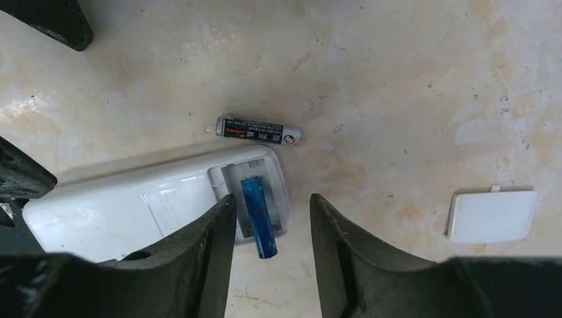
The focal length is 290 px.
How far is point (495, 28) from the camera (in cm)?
13.3
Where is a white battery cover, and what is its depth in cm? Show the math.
Location: (490, 215)
Opposite edges: (449, 212), (533, 216)
Size in pixels = √((533 - 449)² + (216 - 212)²) = 84 px
Actual size ≈ 5.1 cm
Distance = focal length · actual size / size in pixels = 290 · 5.1 / 84 = 17.6 cm
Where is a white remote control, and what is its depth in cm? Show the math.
Location: (132, 205)
Opposite edges: (35, 237), (286, 185)
Size in pixels = √((286 - 35)² + (237 - 185)²) = 256 px
Actual size ≈ 13.6 cm
Distance = focal length · actual size / size in pixels = 290 · 13.6 / 256 = 15.4 cm
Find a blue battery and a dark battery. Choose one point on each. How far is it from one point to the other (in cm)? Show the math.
Blue battery: pixel (260, 216), depth ≈ 14.7 cm
Dark battery: pixel (258, 130), depth ≈ 14.0 cm
Offset in the image plane ≈ 4.4 cm
Depth offset = 14.7 - 14.0 = 0.7 cm
Straight-line distance = √(offset in the image plane² + depth offset²) = √(4.4² + 0.7²) = 4.5 cm
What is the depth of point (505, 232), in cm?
17.4
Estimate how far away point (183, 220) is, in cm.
15.0
